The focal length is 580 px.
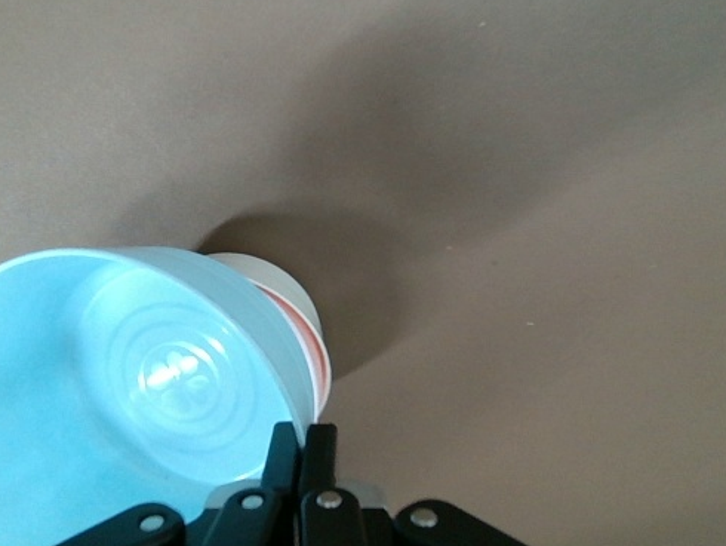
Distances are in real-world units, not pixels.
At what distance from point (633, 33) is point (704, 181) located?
0.09 m

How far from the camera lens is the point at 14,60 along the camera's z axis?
10.93 inches

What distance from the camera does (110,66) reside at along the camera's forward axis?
0.28 m

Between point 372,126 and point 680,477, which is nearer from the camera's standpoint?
point 372,126

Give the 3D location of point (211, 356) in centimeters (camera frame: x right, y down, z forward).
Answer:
(-5.5, 3.0, 20.5)

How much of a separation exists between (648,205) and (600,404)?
13.0 centimetres

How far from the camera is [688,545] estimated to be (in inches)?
15.86

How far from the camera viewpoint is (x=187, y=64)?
10.79 inches

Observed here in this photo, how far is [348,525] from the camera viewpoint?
0.360ft

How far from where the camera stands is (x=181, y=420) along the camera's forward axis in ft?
0.70

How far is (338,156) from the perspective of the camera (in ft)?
0.96

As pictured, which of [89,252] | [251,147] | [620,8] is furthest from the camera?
[251,147]

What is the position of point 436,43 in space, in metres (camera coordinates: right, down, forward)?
(0.034, -0.107, 0.264)

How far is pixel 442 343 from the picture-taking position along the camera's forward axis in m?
0.34

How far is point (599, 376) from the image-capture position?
348mm

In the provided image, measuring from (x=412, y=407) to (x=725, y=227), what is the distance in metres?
0.20

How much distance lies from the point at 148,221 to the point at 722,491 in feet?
1.30

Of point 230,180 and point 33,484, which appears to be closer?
point 33,484

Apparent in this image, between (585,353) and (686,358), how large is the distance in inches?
2.24

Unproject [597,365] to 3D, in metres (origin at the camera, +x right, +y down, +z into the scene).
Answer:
(0.138, 0.054, 0.344)

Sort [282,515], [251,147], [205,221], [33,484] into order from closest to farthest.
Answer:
[282,515] < [33,484] < [251,147] < [205,221]

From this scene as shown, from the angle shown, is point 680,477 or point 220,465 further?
point 680,477
